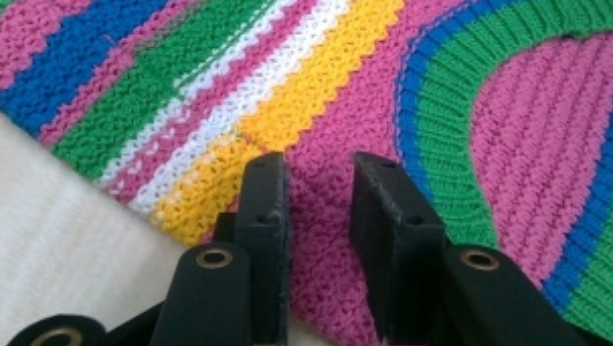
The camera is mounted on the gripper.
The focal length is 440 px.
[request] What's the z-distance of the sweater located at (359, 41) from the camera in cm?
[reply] 12.4 centimetres.
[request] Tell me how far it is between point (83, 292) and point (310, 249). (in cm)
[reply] 5.6 centimetres.
